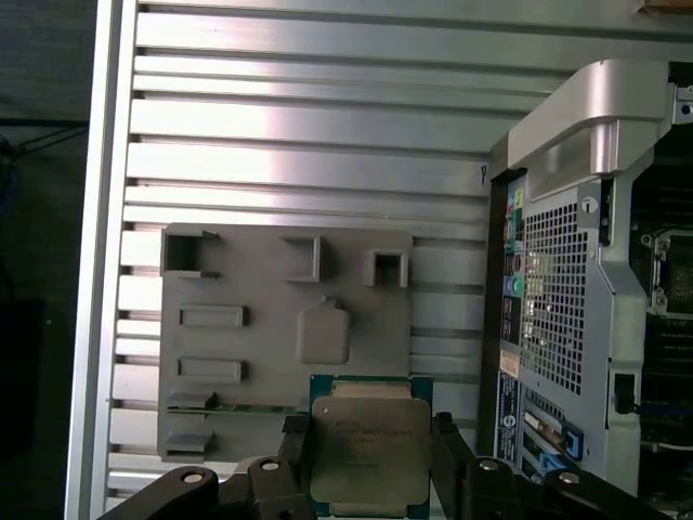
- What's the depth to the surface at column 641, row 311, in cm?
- 21.1 centimetres.
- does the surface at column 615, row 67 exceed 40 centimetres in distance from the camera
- No.
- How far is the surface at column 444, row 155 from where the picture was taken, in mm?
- 388 millimetres.
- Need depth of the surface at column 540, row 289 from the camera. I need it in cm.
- 29.6 centimetres.
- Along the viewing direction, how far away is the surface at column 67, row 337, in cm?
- 122.0 centimetres.
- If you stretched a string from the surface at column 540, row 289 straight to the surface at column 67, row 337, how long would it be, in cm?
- 132.4 centimetres.
